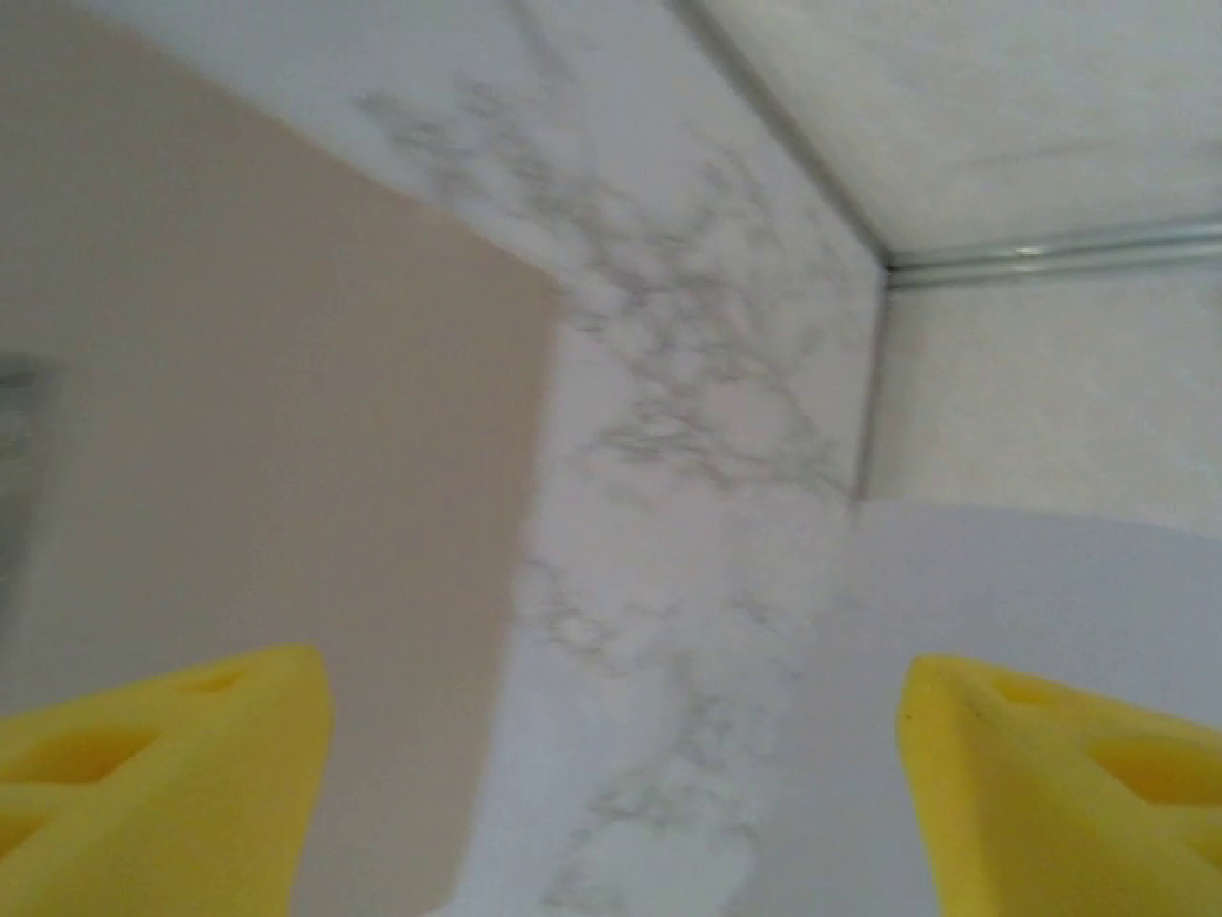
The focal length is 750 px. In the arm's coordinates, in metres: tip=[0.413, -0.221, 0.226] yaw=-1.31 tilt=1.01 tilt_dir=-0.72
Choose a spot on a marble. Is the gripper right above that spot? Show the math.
Marble: pixel (569, 125)
Spot straight below the gripper: (68, 536)
Gap right in the picture ≈ 0.218 m
Gap up in the picture ≈ 0.191 m
Picture right, in the arm's axes = (cos(yaw), sin(yaw)) = (cos(-1.31), sin(-1.31)) = (0.258, -0.966)
Picture up, in the arm's axes = (-sin(yaw), cos(yaw)) = (0.966, 0.258)
Move = gap right · picture right + gap up · picture up = 0.218 · (0.258, -0.966) + 0.191 · (0.966, 0.258) = (0.241, -0.161) m
Target = tip + move = (0.413, -0.221) + (0.241, -0.161) = (0.654, -0.382) m
Length of the move = √(0.241² + (-0.161)²) = 0.290 m
Lined up (within 0.02 m)? 0.290 ≥ 0.02, so no
